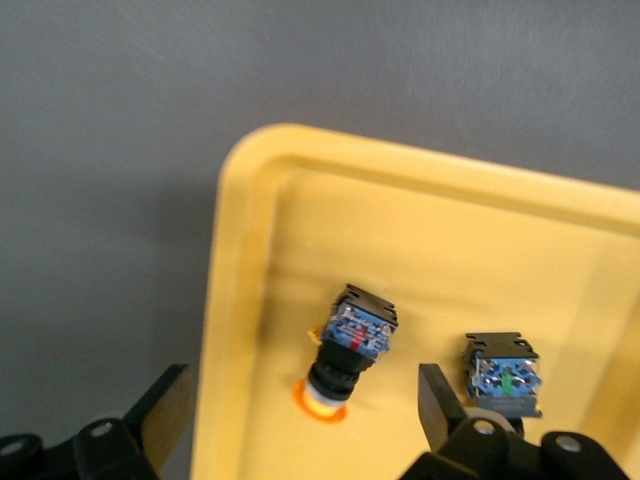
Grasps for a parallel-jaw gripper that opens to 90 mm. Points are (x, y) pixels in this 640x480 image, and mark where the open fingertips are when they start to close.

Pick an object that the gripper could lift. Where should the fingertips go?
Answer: [[444, 373], [545, 370]]

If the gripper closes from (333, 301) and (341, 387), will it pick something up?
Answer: No

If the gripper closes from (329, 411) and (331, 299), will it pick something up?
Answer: No

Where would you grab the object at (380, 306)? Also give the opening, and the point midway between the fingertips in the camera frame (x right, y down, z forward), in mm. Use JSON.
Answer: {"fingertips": [[294, 325], [380, 366]], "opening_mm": 60, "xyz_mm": [9, 65, 241]}

